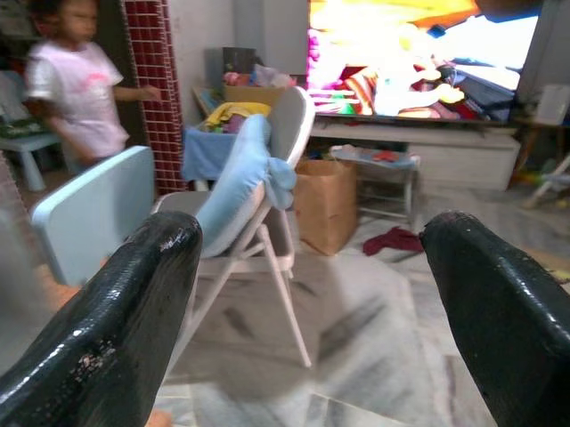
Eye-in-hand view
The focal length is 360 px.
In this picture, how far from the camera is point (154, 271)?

Roughly 2.8 inches.

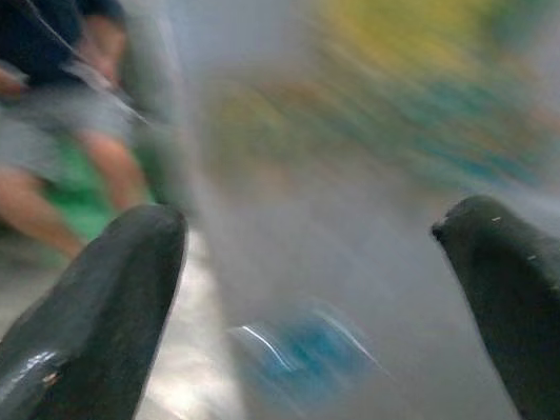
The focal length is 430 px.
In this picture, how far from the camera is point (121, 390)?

Roughly 2.8 inches.

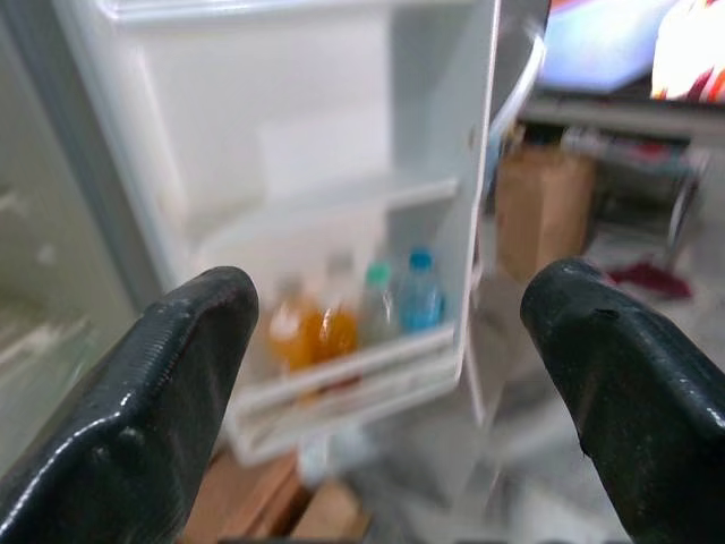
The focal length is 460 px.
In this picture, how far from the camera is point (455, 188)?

Roughly 21.6 inches.

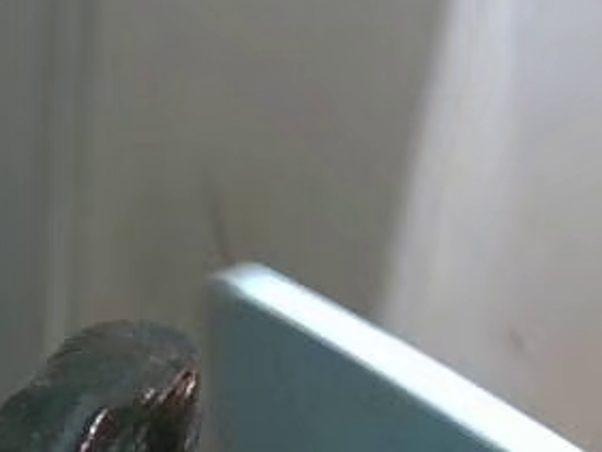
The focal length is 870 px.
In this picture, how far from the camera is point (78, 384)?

Roughly 3.1 inches.

